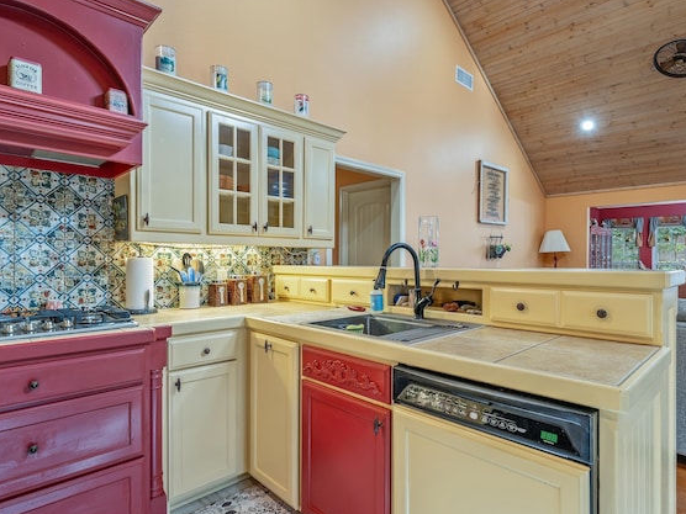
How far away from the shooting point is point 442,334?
1.71 metres

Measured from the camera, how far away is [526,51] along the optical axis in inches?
200

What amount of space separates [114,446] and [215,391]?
51 cm

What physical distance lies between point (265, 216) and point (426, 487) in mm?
1783

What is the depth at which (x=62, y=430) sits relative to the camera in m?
1.54

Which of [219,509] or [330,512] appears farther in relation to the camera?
[219,509]

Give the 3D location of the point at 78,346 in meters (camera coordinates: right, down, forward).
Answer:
(-0.99, 0.34, 1.56)

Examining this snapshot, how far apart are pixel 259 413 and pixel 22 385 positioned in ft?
3.37

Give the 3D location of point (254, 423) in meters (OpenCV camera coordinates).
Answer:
(-0.46, 0.87, 2.16)

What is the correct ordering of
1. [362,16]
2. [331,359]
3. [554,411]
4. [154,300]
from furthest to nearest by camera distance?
[362,16] > [154,300] > [331,359] > [554,411]

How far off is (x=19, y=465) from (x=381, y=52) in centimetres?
404

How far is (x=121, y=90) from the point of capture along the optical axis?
73.3 inches

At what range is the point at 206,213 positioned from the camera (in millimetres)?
2346

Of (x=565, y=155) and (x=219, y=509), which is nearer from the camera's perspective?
(x=219, y=509)

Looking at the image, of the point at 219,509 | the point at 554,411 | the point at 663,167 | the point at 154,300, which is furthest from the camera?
the point at 663,167

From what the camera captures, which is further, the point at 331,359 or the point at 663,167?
the point at 663,167

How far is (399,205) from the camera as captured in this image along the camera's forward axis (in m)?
4.22

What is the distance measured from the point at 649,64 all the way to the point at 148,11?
5279mm

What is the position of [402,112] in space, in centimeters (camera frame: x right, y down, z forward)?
(62, -148, 427)

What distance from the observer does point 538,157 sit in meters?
6.26

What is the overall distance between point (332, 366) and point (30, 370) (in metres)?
1.09

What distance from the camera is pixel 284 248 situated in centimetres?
318

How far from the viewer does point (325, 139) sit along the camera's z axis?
118 inches
